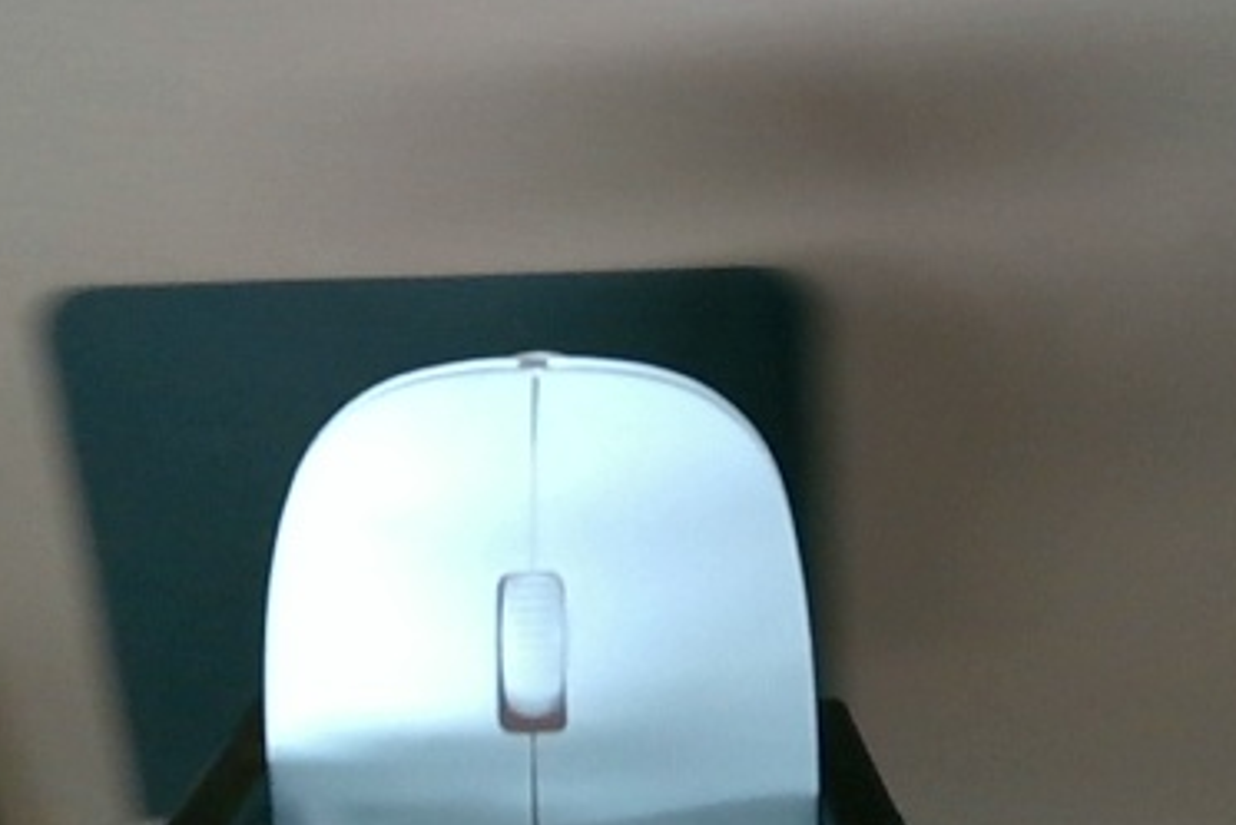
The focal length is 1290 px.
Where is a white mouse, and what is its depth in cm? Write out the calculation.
Pixel: (538, 654)
Edges: (266, 705), (812, 698)
Span in pixels = √((812 - 266)² + (705 - 698)²) = 546 px
Physical span ≈ 5.9 cm
Distance = focal length · physical span / span in pixels = 1290 · 5.9 / 546 = 13.9 cm
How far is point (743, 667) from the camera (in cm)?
13.9
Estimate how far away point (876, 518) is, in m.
0.256
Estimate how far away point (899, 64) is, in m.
0.232
